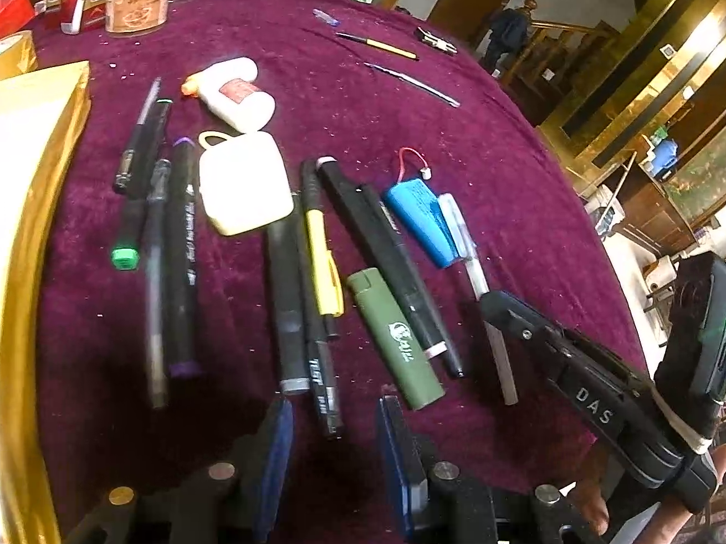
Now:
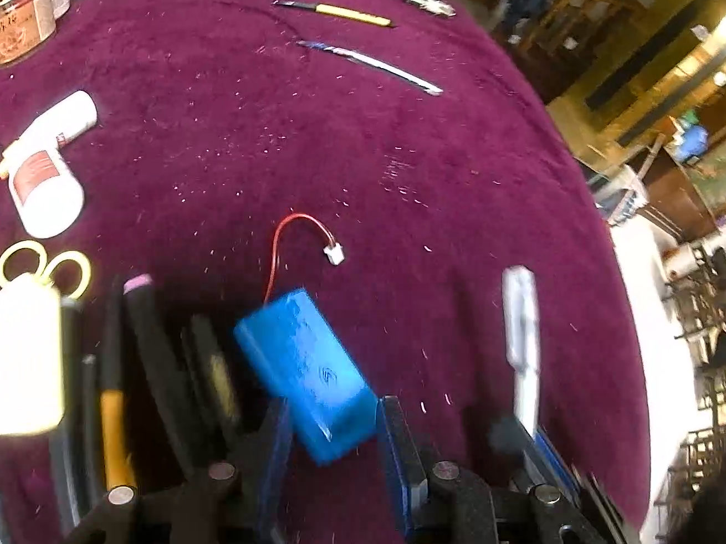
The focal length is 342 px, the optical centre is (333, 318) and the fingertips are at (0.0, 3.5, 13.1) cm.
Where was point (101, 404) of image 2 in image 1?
[307, 216]
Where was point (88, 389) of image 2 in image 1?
[297, 207]
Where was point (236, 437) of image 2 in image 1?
[402, 240]
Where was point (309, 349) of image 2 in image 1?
[431, 204]
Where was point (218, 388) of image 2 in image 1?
[386, 216]
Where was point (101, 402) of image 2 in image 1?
[307, 215]
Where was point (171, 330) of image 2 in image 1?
[353, 185]
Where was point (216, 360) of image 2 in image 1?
[382, 203]
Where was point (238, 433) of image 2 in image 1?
[402, 239]
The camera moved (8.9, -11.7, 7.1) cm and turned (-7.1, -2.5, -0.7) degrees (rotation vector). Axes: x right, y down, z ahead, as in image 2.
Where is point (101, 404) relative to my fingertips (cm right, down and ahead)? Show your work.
Same point in image 1: (307, 216)
Lens distortion: too large to triangulate
Depth by eye ≈ 11.3 cm
Right of the camera ≈ -9.5 cm
Down from the camera ≈ 3.5 cm
Offset = (right, down, depth) − fingertips = (-9.5, 3.5, 11.3) − (0.0, 3.5, 13.1) = (-9.5, 0.0, -1.8) cm
Between the fingers? no
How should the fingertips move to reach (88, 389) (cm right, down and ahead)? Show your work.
Same point in image 1: (297, 207)
Lens distortion: too large to triangulate
Depth by eye ≈ 11.3 cm
Right of the camera ≈ -10.2 cm
Down from the camera ≈ 2.9 cm
Offset = (right, down, depth) − fingertips = (-10.2, 2.9, 11.3) − (0.0, 3.5, 13.1) = (-10.2, -0.6, -1.8) cm
Between the fingers? no
